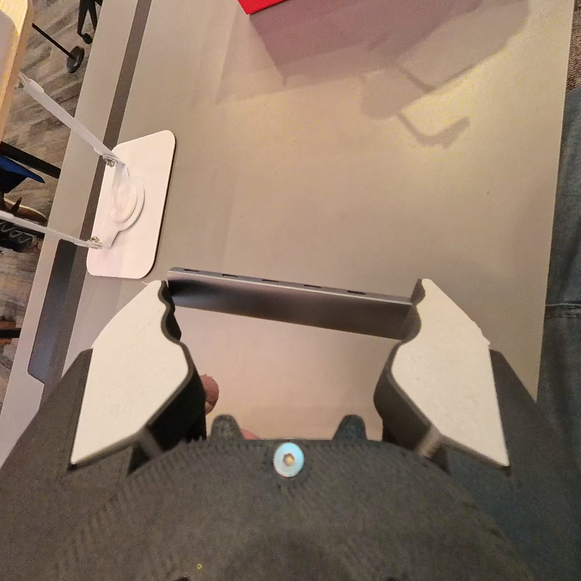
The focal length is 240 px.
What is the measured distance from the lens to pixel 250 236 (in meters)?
0.278

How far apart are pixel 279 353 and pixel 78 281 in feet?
1.316

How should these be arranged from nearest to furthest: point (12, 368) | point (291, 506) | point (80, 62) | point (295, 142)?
1. point (291, 506)
2. point (295, 142)
3. point (12, 368)
4. point (80, 62)

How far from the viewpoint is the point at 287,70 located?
28.8cm

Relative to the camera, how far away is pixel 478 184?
0.628 feet

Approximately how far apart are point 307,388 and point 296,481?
0.619 ft

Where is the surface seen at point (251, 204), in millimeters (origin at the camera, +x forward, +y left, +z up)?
(283, 45, 100)

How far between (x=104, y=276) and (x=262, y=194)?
29.5 centimetres

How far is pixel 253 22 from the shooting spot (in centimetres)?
32.4

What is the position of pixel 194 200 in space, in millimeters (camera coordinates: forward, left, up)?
(325, 128, 120)

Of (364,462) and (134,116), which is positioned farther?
(134,116)

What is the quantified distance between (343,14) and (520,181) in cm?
26.1

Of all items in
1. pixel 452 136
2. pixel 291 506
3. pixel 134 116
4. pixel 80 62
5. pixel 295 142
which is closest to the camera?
pixel 291 506

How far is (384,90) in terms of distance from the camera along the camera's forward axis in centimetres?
23.5

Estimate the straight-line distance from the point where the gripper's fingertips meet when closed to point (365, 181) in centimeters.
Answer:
14.6

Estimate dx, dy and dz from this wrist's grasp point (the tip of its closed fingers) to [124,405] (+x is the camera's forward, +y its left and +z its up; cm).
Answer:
(-8.0, 4.3, -4.0)

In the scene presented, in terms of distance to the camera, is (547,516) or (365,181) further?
(365,181)

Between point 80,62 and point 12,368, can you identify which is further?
point 80,62

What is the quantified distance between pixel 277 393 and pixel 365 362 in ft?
0.296

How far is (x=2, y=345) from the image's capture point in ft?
6.698

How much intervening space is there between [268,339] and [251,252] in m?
0.099

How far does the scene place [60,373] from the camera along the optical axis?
0.402 m

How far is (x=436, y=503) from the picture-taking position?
4.3 centimetres

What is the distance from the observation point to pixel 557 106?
0.581ft

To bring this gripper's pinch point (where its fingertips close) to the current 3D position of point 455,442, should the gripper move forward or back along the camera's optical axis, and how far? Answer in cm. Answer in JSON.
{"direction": "back", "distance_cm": 8.7}

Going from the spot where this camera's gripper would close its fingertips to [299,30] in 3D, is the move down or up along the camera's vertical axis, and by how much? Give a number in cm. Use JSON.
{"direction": "up", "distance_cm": 29.7}

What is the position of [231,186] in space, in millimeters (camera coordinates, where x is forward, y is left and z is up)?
(300, 72, 128)
